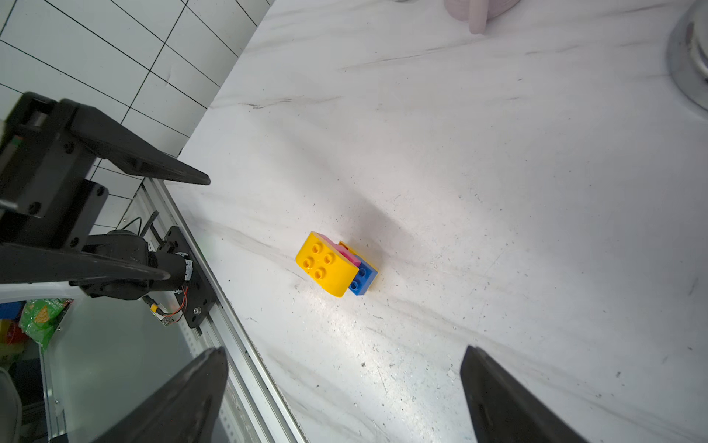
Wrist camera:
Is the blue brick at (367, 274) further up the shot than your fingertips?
Yes.
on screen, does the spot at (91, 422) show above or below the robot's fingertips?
In the image, the spot at (91, 422) is below the robot's fingertips.
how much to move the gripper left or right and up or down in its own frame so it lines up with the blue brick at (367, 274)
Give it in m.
The sideways and vertical offset from the gripper's axis to the blue brick at (367, 274) is 0.025 meters to the right and 0.089 meters down.
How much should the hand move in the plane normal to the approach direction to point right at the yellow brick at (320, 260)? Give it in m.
To center the yellow brick at (320, 260) on the tool axis, the gripper moves 0.024 meters to the left and 0.051 meters down.
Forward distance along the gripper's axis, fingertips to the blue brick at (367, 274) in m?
Depth-wise, along the approach, the blue brick at (367, 274) lies in front of the fingers by 0.165 meters.
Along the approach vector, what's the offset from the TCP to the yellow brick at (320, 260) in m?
The along-axis distance from the fingertips to the yellow brick at (320, 260) works out to 0.136 meters.
